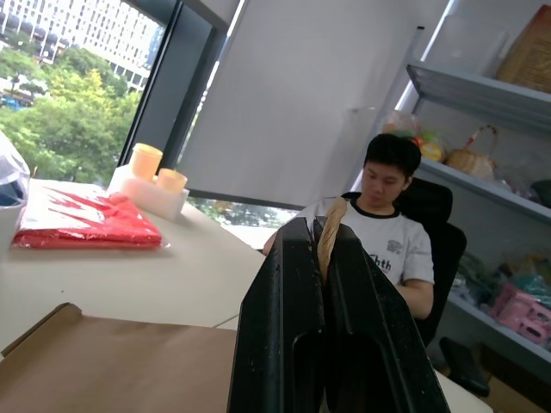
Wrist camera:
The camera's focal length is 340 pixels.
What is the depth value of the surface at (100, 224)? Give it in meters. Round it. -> about 0.51 m
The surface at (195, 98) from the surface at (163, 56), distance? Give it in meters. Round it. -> about 0.19 m
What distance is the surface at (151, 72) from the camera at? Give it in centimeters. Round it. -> about 109 cm
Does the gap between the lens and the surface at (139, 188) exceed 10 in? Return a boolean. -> true
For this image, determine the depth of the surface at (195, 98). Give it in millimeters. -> about 1043 mm
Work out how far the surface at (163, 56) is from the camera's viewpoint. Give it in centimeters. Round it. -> about 108 cm
